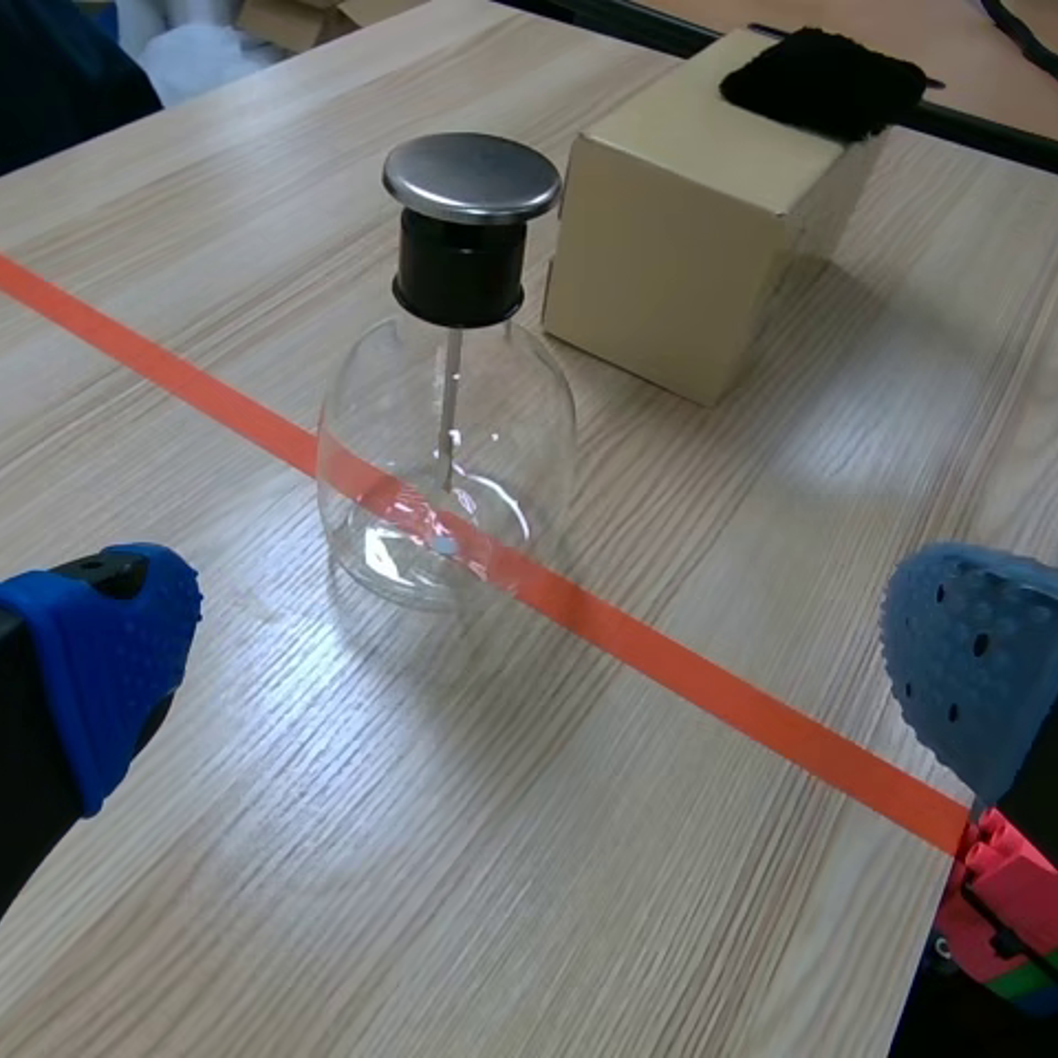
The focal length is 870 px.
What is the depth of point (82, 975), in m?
0.242
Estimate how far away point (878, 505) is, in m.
0.380
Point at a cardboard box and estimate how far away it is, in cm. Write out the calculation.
Location: (699, 197)
Opposite edges: (585, 131), (781, 274)
Size in pixels = sqrt((781 - 585)^2 + (274 - 131)^2) = 243 px
True size ≈ 10.3 cm
Depth = focal length * true size / size in pixels = 870 * 10.3 / 243 = 36.9 cm
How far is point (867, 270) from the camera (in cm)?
50.2
